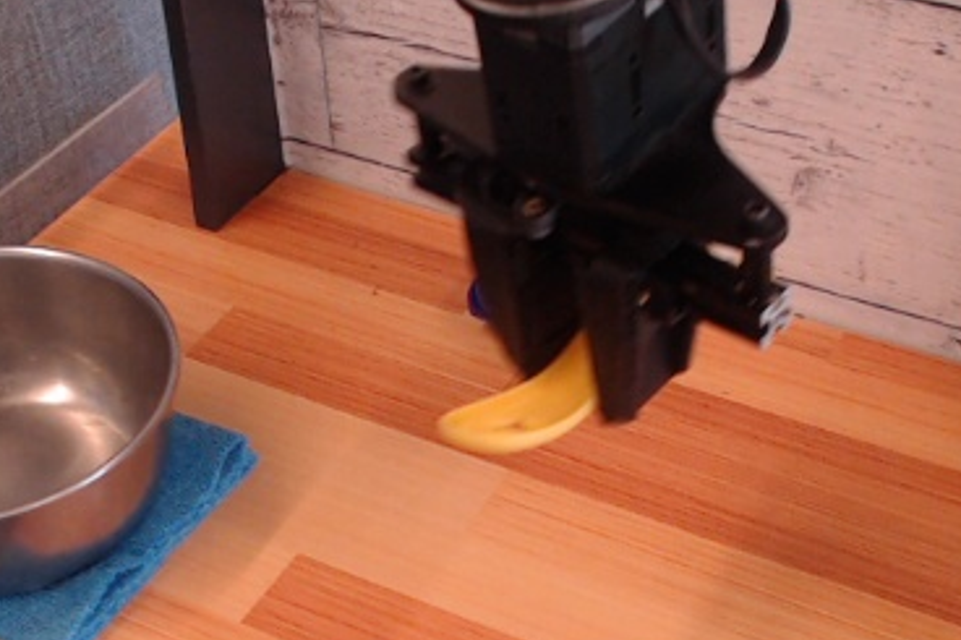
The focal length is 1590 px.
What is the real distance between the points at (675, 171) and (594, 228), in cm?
2.6
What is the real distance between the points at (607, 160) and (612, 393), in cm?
6.1
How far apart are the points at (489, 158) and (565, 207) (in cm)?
2.2
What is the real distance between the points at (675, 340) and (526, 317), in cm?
3.5
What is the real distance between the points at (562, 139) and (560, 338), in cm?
7.7
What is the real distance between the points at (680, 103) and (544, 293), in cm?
6.0
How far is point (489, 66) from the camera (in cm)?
31.5
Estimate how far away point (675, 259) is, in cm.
33.3
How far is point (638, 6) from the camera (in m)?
0.303
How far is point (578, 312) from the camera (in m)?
0.386
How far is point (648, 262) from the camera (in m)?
0.328
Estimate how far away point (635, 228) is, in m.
0.330
